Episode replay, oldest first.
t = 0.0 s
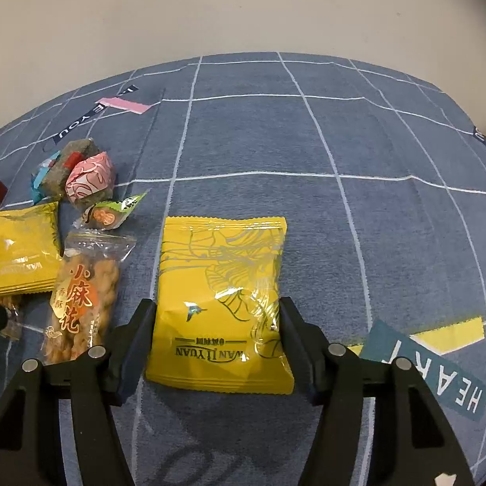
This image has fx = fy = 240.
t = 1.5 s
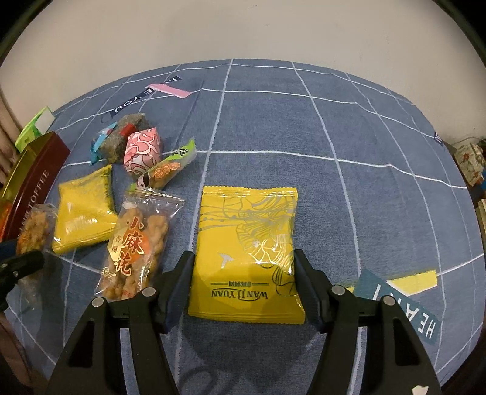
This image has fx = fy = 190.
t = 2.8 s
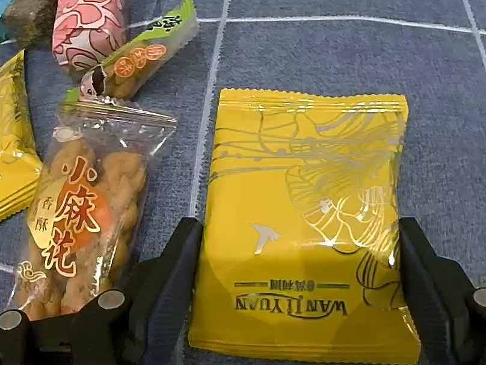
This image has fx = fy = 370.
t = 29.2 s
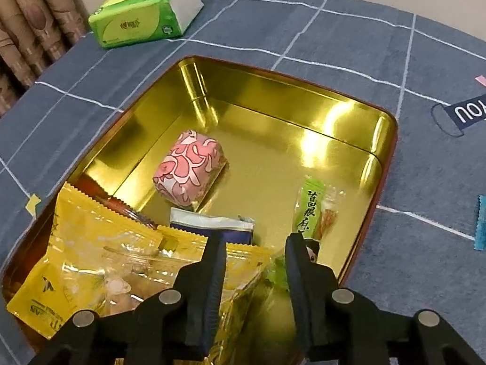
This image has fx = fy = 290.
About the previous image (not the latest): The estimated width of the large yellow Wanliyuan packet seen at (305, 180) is 6.0 centimetres.
